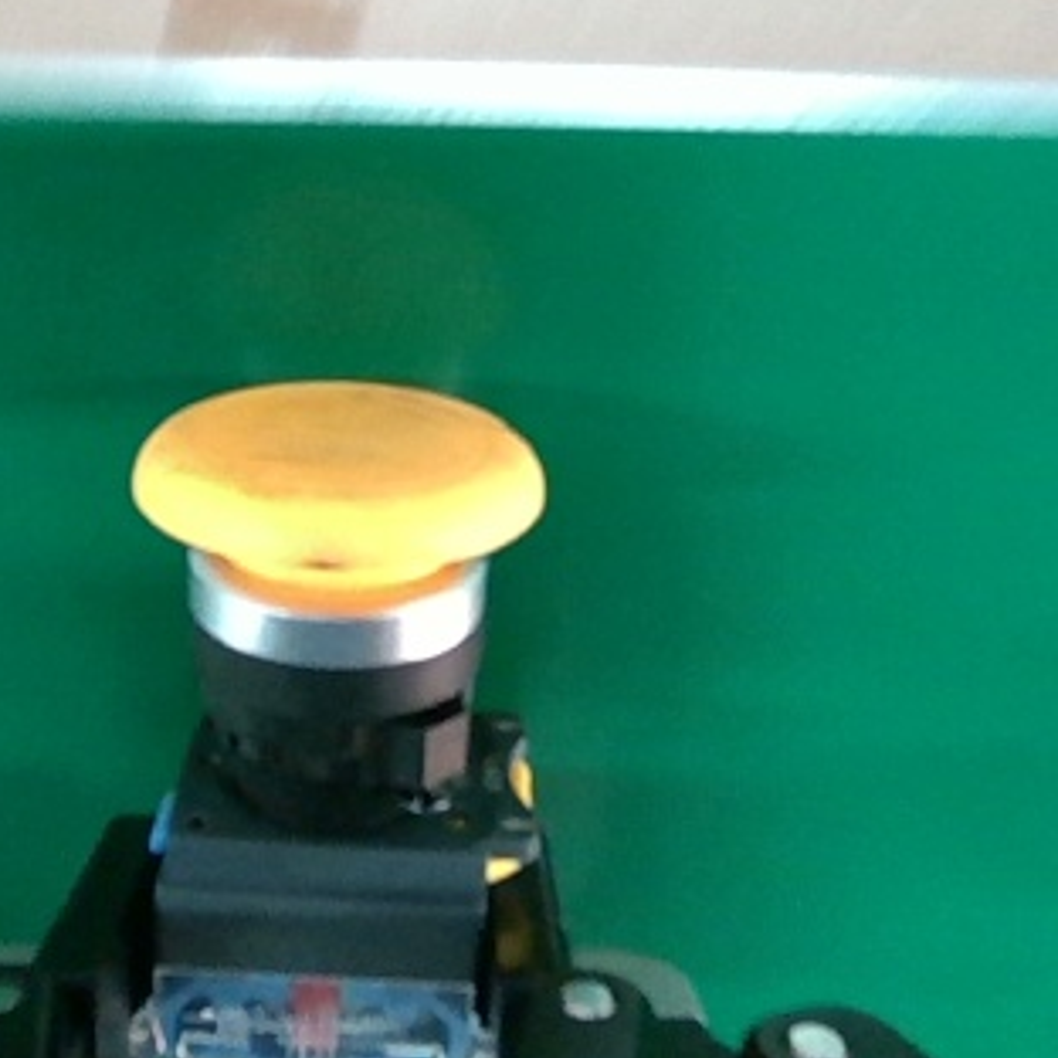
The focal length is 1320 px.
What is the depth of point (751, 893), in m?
0.168
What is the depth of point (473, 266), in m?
0.144
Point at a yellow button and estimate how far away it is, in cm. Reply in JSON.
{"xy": [337, 493], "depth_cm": 12.4}
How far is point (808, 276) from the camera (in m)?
0.145
